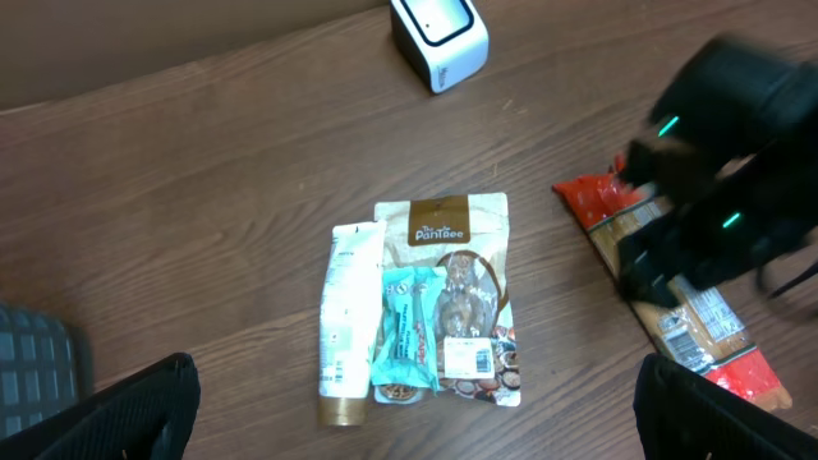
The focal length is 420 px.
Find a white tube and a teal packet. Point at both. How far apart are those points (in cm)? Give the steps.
White tube: pixel (350, 299), depth ~ 44.6 cm
Teal packet: pixel (404, 366), depth ~ 42.1 cm
Offset across the image ~ 8.6 cm
Depth offset = 44.6 - 42.1 = 2.5 cm
Total distance = sqrt(offset across the image**2 + depth offset**2) = sqrt(8.6**2 + 2.5**2) = 9.0 cm
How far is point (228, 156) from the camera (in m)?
0.534
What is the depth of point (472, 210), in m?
0.476
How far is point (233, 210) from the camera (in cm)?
51.3
